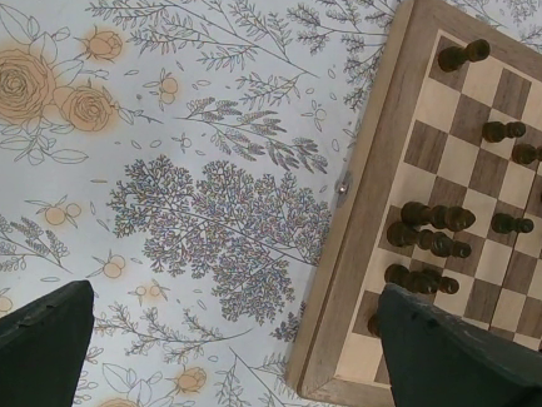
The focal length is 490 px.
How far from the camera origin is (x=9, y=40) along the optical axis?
0.271 m

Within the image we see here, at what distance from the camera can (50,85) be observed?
0.920ft

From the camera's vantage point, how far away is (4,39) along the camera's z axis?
0.270 metres

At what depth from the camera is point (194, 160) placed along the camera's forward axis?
1.032 ft

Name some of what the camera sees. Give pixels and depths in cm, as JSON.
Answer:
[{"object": "board", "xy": [361, 212], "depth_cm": 33.5}]

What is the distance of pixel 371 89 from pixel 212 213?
14.7 centimetres

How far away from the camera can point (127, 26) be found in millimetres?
295

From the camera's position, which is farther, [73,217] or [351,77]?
[351,77]

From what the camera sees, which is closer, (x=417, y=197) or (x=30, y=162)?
(x=30, y=162)

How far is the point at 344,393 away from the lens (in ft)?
1.108

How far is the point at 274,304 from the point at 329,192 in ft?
0.292

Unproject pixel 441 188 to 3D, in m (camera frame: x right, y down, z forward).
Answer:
(0.121, -0.010, 0.358)

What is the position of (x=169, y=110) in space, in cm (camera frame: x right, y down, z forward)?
(-6.4, -5.8, 30.7)

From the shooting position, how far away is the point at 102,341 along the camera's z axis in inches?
11.71

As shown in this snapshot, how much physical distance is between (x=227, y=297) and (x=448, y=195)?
175 millimetres

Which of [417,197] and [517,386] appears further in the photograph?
[417,197]

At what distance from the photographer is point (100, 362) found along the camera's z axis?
0.976 feet

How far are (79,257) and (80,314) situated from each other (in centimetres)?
16.9
